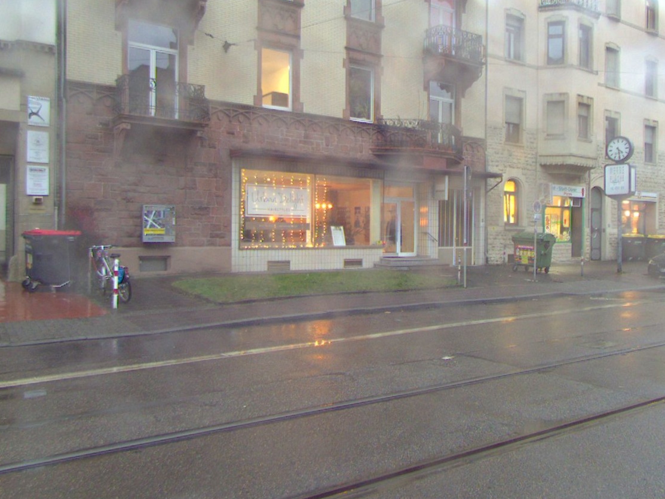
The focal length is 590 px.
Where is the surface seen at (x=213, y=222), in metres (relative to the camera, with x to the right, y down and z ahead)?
(-3.61, -0.81, 17.84)

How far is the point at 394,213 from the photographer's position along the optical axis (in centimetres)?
2265

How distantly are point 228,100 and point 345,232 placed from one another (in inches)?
344

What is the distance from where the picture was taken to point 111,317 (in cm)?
1079

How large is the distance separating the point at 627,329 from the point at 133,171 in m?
13.0

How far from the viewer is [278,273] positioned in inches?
605

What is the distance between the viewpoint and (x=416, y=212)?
23.1 m

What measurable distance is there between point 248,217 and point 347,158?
504 cm

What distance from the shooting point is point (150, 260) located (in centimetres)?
1704

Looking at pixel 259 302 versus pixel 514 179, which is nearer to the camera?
pixel 259 302

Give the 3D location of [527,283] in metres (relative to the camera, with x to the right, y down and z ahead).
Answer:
(5.59, 0.93, 16.92)

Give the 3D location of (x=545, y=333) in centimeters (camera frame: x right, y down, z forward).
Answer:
(317, 121, 880)

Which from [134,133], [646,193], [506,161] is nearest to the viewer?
[134,133]

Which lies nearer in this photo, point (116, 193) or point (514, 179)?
point (116, 193)

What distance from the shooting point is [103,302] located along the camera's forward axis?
1107cm

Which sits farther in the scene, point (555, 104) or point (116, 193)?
point (555, 104)

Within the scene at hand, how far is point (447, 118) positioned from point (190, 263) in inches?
481

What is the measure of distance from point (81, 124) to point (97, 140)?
0.55 meters

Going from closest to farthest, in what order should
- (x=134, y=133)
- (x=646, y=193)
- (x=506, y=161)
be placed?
(x=134, y=133) < (x=506, y=161) < (x=646, y=193)

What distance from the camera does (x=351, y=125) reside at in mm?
20653

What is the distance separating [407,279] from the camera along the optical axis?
1521 centimetres

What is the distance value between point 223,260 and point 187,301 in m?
6.61

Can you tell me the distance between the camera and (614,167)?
2268cm
